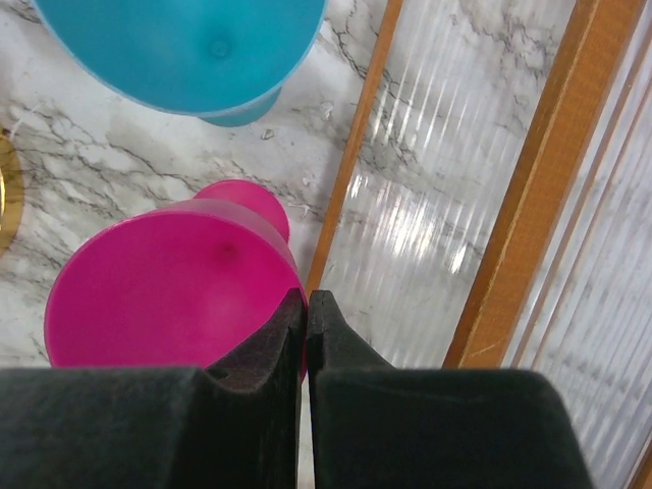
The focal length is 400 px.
| camera distance the point at <520, 80> minus the point at <122, 232> | 15.5 centimeters |
| the point at <103, 22> depth from viewpoint | 12.6 centimeters |
| lens-to-large wooden slatted rack seen at <530, 183> distance | 14.3 centimeters |
